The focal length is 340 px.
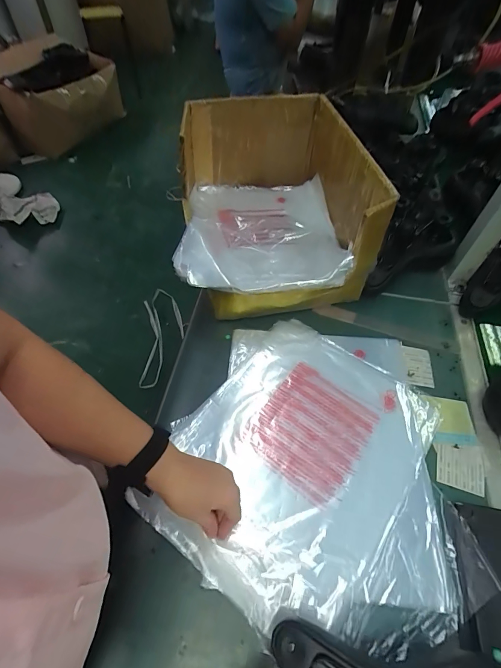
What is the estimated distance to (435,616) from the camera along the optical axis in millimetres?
399

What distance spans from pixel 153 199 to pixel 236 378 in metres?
1.60

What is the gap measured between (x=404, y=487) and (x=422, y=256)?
0.45 meters

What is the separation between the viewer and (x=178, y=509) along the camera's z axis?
0.39 meters

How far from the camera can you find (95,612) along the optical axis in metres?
0.23

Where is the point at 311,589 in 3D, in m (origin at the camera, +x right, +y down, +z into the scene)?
(0.074, 0.308, 0.410)

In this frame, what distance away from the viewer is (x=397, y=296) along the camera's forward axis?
68.6cm

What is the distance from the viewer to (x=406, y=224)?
2.195ft

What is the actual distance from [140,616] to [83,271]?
1547mm

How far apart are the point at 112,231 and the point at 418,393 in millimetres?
1682

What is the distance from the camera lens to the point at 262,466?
1.640ft

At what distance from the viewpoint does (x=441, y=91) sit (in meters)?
1.26

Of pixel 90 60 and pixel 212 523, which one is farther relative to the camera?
pixel 90 60

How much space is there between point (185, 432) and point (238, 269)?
0.29 m

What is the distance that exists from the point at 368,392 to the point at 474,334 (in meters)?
0.26

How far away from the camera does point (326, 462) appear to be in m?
0.50

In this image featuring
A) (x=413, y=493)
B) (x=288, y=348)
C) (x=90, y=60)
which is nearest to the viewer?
(x=413, y=493)

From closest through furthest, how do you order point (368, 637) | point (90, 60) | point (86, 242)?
point (368, 637) → point (86, 242) → point (90, 60)

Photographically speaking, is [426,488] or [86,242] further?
[86,242]

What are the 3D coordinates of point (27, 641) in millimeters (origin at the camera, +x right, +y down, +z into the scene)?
(-106, 147, 163)

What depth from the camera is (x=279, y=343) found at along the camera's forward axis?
623mm

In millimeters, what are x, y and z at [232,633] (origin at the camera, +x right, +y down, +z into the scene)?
(-20, 341, 388)

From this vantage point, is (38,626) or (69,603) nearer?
(38,626)
